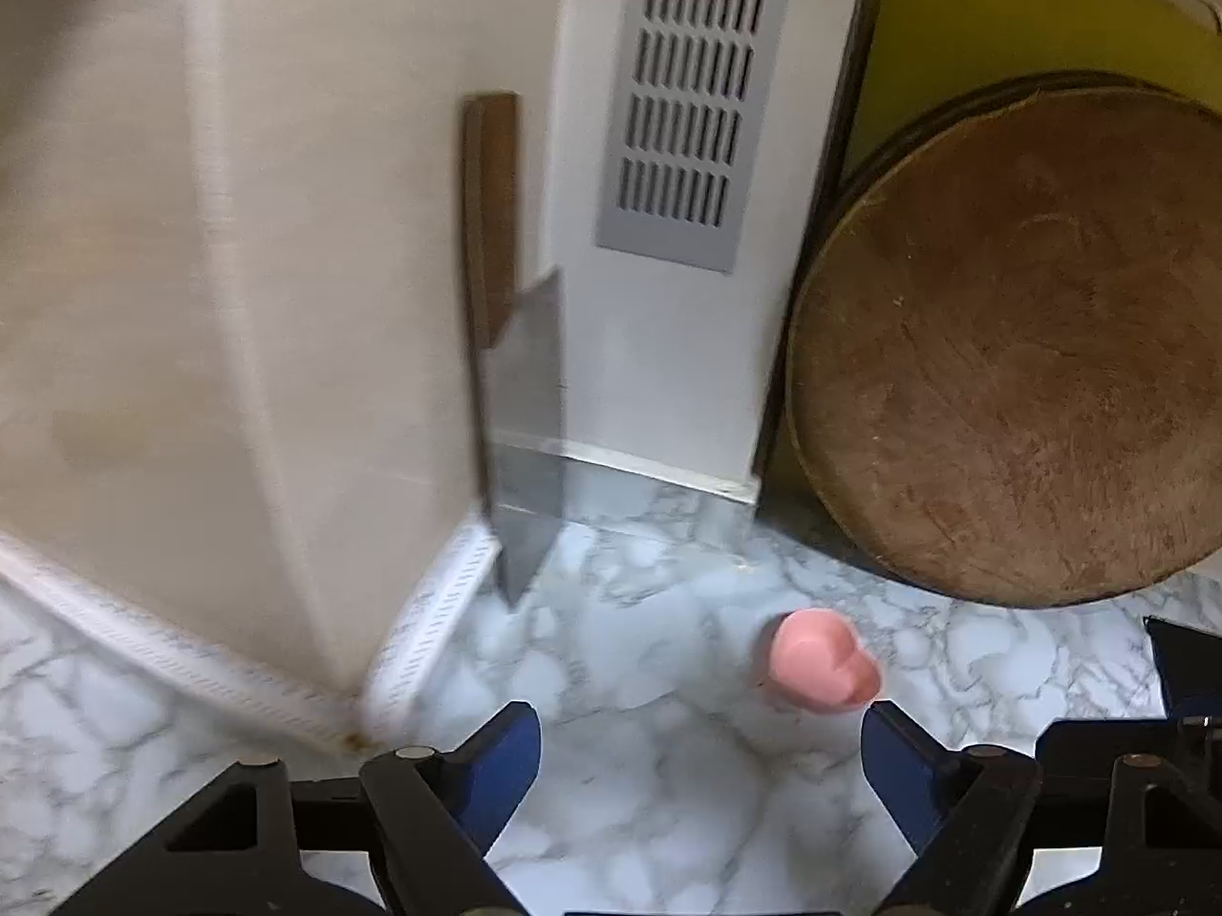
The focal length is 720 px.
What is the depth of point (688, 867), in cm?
33.2
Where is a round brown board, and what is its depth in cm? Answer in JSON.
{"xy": [1068, 331], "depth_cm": 34.3}
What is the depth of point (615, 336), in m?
0.415
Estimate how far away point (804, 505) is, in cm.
55.3
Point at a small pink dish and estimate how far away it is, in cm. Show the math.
Location: (818, 664)
Edge pixels: (785, 616), (849, 709)
Size in the image = sqrt((849 - 785)^2 + (709 - 616)^2) = 113 px
Real size ≈ 6.9 cm
Distance = focal length * real size / size in the image = 720 * 6.9 / 113 = 44.0 cm
